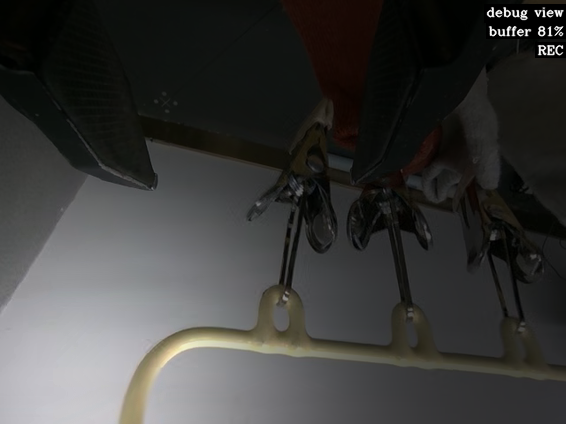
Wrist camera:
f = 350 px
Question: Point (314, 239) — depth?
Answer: 193 mm

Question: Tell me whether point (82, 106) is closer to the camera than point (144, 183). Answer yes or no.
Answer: yes

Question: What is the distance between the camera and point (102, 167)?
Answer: 80 mm

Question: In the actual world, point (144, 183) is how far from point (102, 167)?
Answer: 21 mm

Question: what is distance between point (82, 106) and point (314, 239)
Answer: 141 mm

